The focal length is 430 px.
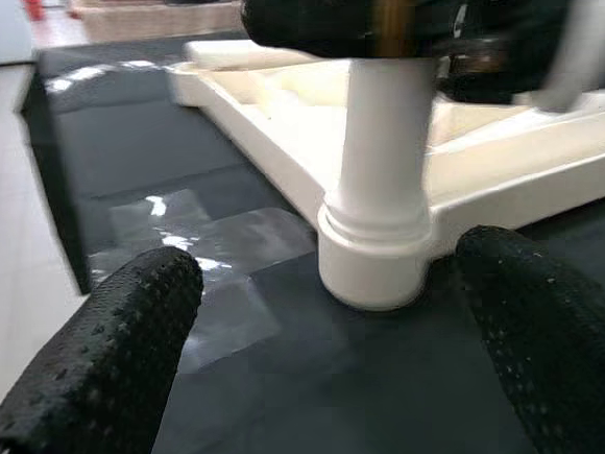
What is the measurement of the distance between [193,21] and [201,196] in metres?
1.111

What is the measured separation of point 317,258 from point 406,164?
9.1 cm

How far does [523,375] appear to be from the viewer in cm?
7.6

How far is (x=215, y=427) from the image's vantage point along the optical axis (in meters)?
0.155

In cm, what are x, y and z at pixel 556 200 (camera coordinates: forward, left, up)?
(25.0, -15.0, 1.5)

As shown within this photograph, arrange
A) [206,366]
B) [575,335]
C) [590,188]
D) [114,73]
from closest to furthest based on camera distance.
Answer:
[575,335]
[206,366]
[590,188]
[114,73]

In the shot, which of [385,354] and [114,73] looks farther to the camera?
[114,73]

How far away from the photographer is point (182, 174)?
325 mm

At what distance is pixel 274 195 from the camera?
29.8 centimetres

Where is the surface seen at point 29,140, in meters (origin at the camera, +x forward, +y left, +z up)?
(0.765, 0.496, 0.157)

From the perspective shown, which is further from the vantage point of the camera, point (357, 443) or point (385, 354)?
point (385, 354)

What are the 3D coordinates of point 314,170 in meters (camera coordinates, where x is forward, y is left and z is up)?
(0.246, -0.007, 0.032)

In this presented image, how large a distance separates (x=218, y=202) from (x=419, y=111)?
17.1cm

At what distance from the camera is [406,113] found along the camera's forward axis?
15.2cm

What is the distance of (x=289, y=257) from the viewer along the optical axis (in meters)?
0.240

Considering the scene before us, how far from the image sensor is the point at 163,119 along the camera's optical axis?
1.374ft

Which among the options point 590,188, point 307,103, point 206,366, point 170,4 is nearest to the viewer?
point 206,366

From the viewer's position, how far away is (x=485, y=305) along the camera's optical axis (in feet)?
0.292

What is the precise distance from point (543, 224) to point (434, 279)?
9.8cm

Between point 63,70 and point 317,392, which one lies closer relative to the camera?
point 317,392

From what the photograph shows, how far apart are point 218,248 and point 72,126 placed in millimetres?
259

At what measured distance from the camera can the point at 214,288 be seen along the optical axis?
0.719 ft

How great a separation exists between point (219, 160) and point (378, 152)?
0.681 ft
